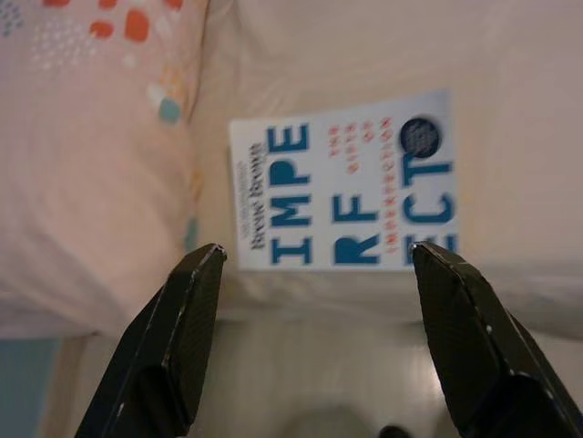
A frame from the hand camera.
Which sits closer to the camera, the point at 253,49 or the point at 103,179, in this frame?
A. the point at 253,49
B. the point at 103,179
B
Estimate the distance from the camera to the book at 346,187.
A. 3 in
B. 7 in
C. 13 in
C
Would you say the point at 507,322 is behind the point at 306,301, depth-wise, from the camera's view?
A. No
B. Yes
A
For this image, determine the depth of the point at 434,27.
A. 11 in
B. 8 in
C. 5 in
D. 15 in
D
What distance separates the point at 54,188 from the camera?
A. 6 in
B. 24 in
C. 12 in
C
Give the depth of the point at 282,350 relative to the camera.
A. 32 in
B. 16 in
A
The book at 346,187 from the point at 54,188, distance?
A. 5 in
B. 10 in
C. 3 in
B
